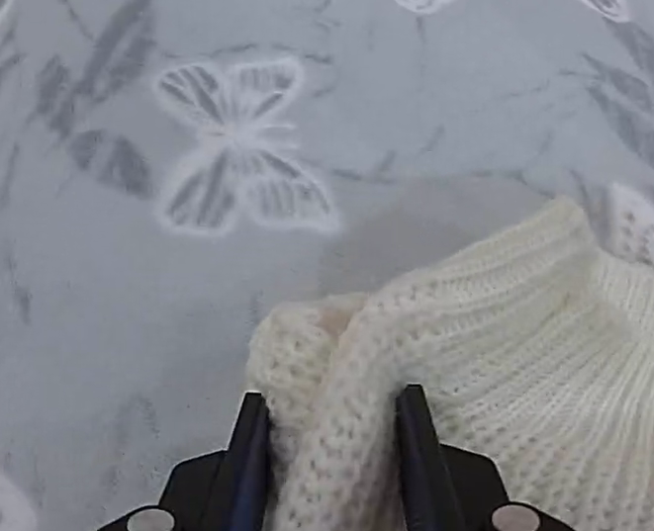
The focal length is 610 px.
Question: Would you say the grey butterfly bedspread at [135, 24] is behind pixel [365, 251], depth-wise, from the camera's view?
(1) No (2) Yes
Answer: (2)

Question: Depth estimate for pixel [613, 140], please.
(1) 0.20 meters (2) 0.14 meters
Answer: (1)

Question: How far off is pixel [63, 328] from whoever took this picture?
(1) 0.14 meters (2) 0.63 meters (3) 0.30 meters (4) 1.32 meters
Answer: (1)

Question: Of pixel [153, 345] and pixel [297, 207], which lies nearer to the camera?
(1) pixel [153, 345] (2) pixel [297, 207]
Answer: (1)

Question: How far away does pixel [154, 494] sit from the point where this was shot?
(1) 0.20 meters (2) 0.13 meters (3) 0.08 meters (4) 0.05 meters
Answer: (2)

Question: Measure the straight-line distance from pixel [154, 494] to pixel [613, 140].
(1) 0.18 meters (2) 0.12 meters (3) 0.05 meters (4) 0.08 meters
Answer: (1)

